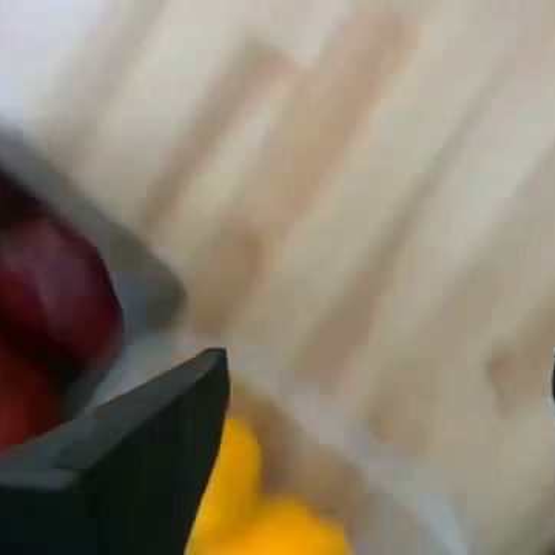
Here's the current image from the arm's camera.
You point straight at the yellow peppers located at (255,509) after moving 5.9 cm to the left and 14.3 cm down.
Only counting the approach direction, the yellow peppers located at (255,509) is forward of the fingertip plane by 10.6 cm.
